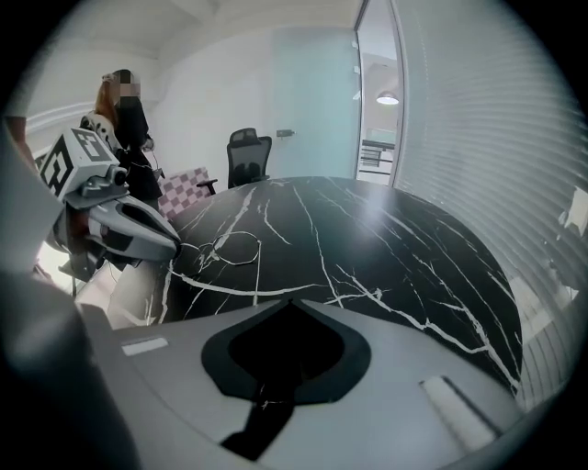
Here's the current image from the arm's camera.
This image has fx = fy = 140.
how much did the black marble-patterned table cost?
can't tell from the photo
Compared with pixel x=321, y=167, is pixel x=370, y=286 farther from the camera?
Nope
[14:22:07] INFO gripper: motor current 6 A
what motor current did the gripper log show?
the log shows a motor current of 6 A.
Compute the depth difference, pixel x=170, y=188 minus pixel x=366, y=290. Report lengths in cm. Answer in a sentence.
In this image, pixel x=170, y=188 is behind pixel x=366, y=290 by roughly 74.8 centimetres.
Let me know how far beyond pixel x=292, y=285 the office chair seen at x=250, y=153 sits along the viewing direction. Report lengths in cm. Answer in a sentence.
Taking pixel x=292, y=285 as the reference, the office chair seen at x=250, y=153 is farther away by 116.7 centimetres.
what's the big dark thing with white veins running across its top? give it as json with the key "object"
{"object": "table"}
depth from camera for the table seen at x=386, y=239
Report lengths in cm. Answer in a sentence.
The scene depth at the table seen at x=386, y=239 is 20.4 centimetres.
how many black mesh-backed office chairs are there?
there's one.
